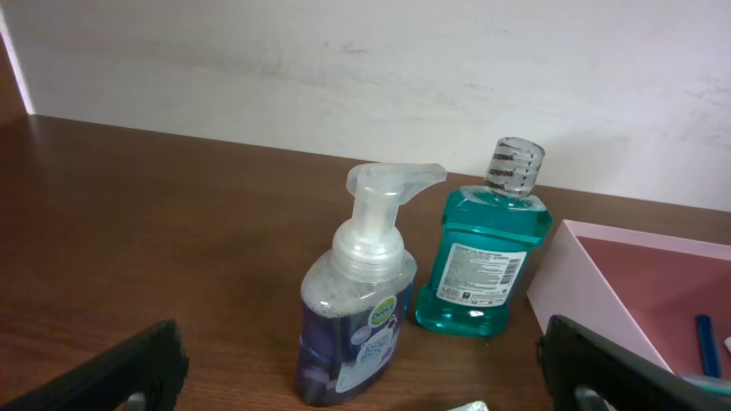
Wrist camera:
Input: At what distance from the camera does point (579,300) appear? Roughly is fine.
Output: 0.29 m
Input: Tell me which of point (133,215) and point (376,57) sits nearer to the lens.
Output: point (133,215)
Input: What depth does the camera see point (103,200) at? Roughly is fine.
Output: 0.43 m
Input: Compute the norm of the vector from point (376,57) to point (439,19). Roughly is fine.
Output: 0.10 m
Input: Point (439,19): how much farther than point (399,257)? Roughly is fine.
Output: 0.30 m
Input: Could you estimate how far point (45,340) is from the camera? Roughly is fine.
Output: 0.27 m
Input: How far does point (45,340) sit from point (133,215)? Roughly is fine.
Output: 0.17 m
